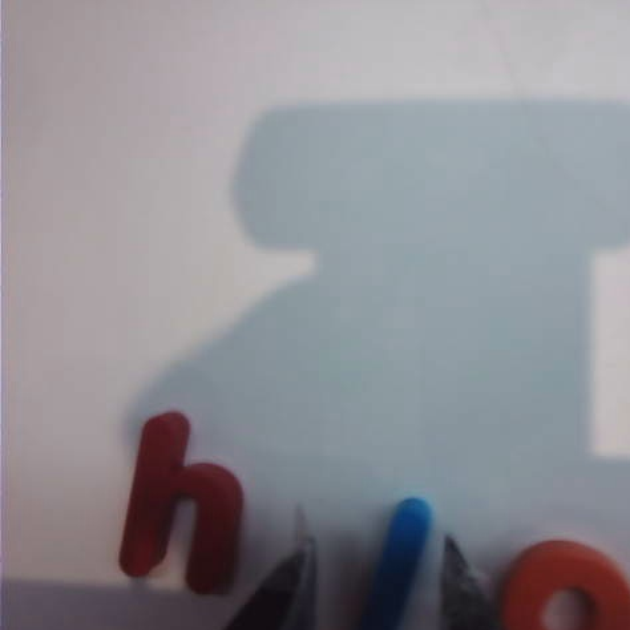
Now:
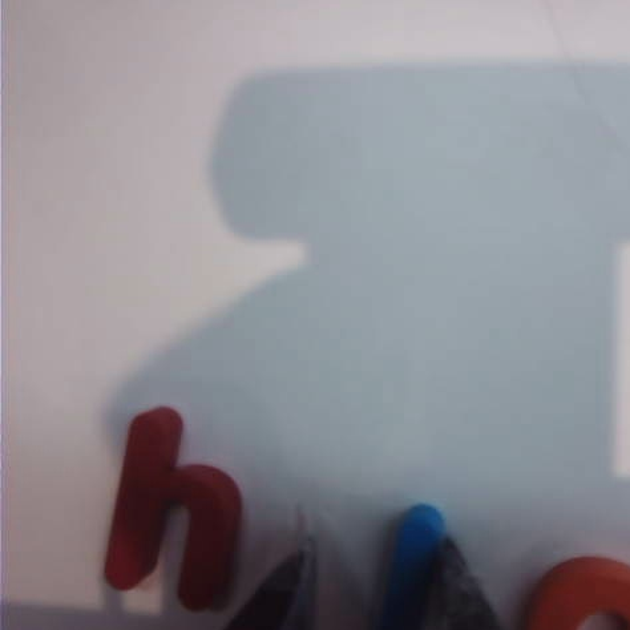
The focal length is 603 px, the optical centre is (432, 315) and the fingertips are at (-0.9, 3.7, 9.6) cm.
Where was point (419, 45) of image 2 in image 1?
[404, 86]
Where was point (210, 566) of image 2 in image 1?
[216, 554]
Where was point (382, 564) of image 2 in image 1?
[373, 553]
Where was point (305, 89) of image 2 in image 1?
[311, 123]
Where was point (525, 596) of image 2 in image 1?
[499, 577]
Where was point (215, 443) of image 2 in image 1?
[220, 443]
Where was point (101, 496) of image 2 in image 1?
[116, 492]
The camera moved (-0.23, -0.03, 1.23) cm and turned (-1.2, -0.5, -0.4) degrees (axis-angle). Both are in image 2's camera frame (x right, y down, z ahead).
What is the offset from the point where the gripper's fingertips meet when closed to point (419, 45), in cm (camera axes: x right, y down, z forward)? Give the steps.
In image 1: (404, 86)
Lens distortion: small
Corrected for the turn = (404, 86) rotated by (1.2, 0.5, 0.4) degrees = (411, 71)
Shift in y = 71 - 45 = 26 px
Pixels from centre = 71 - 315 = -244 px
Depth = (focal length × move down - pixels from centre × move ahead) / shift = (603 × (-0.03) - (-244) × 1.23) / 26 = (-18.09 - (-300.12)) / 26 = 282.03 / 26 = 10.8 cm
Right of the camera = (x - centre x) × depth / focal length = (419 - 432) × 10.8 / 603 = -0.2 cm
Down from the camera = (y - centre y) × depth / focal length = (45 - 315) × 10.8 / 603 = -4.8 cm
From the fingertips = (right, down, depth) - fingertips = (-0.2, -4.8, 10.8) - (-0.9, 3.7, 9.6) = (0.7, -8.5, 1.2) cm
Would the fingertips close on that exact spot? no
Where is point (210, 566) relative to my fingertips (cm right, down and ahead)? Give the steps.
In image 1: (216, 554)
Lens distortion: small
Corrected for the turn = (216, 554) rotated by (1.2, 0.5, 0.4) degrees = (222, 537)
Shift in y = 537 - 566 = -29 px
Pixels from centre = 537 - 315 = 222 px
Depth = (focal length × move down - pixels from centre × move ahead) / shift = (603 × (-0.03) - 222 × 1.23) / (-29) = (-18.09 - 273.06) / (-29) = -291.15 / (-29) = 10.0 cm
Right of the camera = (x - centre x) × depth / focal length = (210 - 432) × 10.0 / 603 = -3.7 cm
Down from the camera = (y - centre y) × depth / focal length = (566 - 315) × 10.0 / 603 = 4.2 cm
From the fingertips = (right, down, depth) - fingertips = (-3.7, 4.2, 10.0) - (-0.9, 3.7, 9.6) = (-2.8, 0.5, 0.4) cm
Would the fingertips close on that exact spot? maybe
